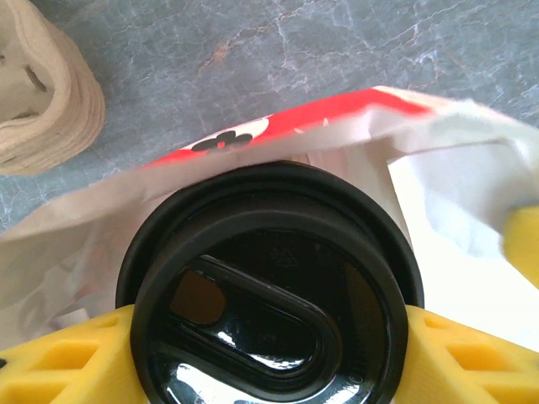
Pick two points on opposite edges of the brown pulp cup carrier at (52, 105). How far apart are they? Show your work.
Actual size ≈ 9.8 cm
Endpoints: (52, 25), (52, 166)
Size in the image = 166 − 25 = 141 px
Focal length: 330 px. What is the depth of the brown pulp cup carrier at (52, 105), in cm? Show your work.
Depth = focal length × actual size / size in the image = 330 × 9.8 / 141 = 22.9 cm
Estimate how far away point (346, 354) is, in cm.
8.4
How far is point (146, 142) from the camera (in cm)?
31.6
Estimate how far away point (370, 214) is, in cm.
9.2
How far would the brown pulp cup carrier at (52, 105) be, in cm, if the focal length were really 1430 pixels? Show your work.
Depth = focal length × actual size / size in the image = 1430 × 9.8 / 141 = 99.4 cm
